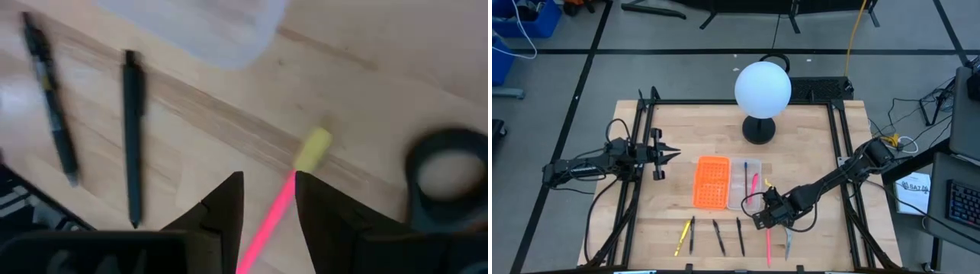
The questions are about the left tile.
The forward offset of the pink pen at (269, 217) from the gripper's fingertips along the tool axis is 0.028 m.
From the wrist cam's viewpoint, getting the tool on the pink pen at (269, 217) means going down.
